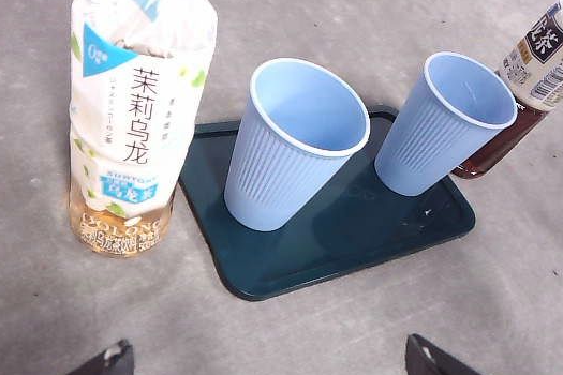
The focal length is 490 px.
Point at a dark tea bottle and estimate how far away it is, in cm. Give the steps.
Location: (547, 68)
Edge pixels: (506, 57), (556, 107)
Size in pixels = sqrt((556 - 506)^2 + (107 - 57)^2) = 71 px
Actual size ≈ 5.9 cm
Distance from the camera = focal length * actual size / size in pixels = 490 * 5.9 / 71 = 40.7 cm
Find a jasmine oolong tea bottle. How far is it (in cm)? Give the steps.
Location: (135, 116)
Edge pixels: (70, 115), (195, 117)
Size in pixels = sqrt((195 - 70)^2 + (117 - 115)^2) = 125 px
Actual size ≈ 6.2 cm
Distance from the camera = focal length * actual size / size in pixels = 490 * 6.2 / 125 = 24.3 cm
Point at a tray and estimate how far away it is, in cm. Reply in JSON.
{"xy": [347, 235], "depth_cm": 40.2}
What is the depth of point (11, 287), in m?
0.30
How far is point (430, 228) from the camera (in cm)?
43.8
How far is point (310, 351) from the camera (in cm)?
34.0
